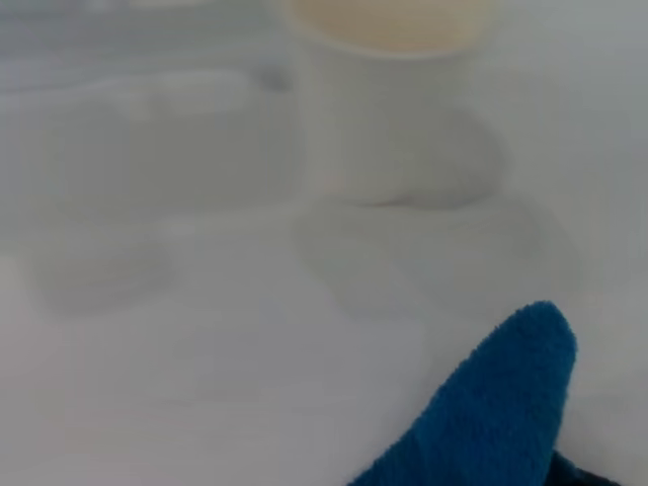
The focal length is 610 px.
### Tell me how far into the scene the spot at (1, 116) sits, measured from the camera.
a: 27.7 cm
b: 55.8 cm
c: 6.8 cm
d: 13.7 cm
a

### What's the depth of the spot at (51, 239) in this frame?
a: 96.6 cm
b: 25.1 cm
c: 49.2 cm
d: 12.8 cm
b

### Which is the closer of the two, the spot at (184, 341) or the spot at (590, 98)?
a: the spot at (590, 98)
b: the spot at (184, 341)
b

